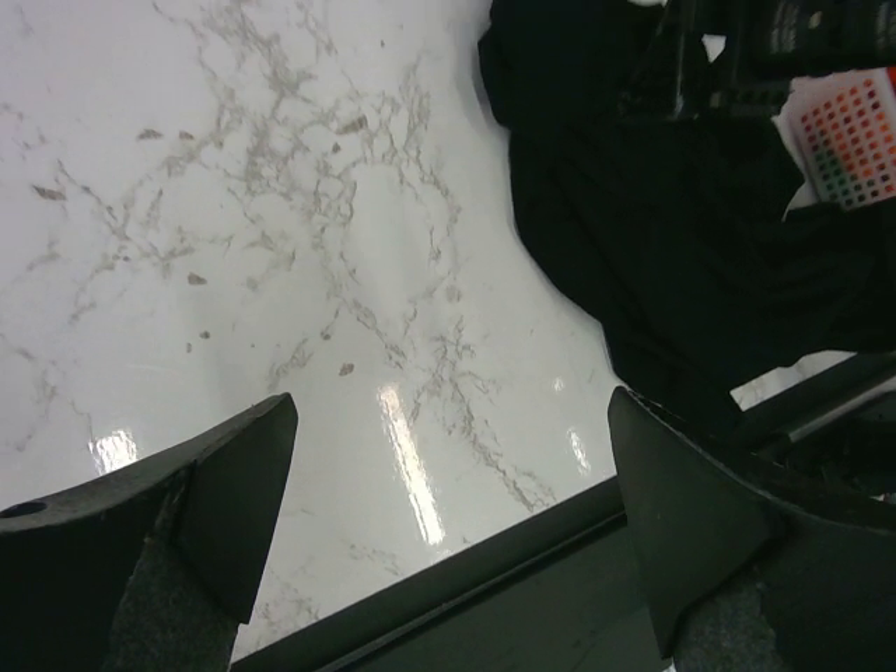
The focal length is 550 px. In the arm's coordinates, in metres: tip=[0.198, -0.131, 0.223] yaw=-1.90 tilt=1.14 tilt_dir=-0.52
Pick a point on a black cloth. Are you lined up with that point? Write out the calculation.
Black cloth: pixel (651, 223)
Going straight down, the gripper lands at: (324, 437)
Gap right in the image ≈ 0.248 m
Gap up in the image ≈ 0.171 m
Image right, in the arm's axes = (cos(yaw), sin(yaw)) = (cos(-1.90), sin(-1.90)) = (-0.323, -0.946)
Image up, in the arm's axes = (-sin(yaw), cos(yaw)) = (0.946, -0.323)
Move = gap right × image right + gap up × image up = 0.248 × (-0.323, -0.946) + 0.171 × (0.946, -0.323) = (0.082, -0.290) m
Goal = tip + move = (0.198, -0.131) + (0.082, -0.290) = (0.280, -0.421) m
Length of the move = √(0.082² + (-0.290)²) = 0.301 m
Lined up (within 0.02 m)? 0.301 ≥ 0.02, so no
